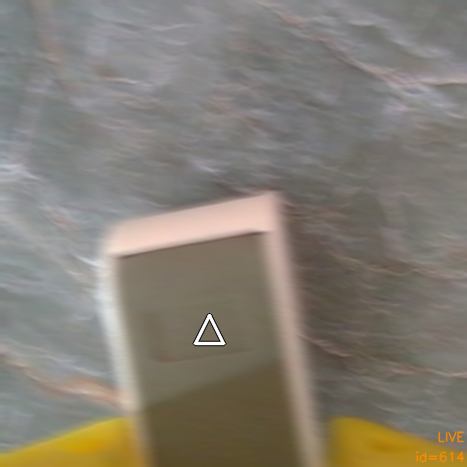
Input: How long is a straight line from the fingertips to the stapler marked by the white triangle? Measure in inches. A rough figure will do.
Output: 1 inch
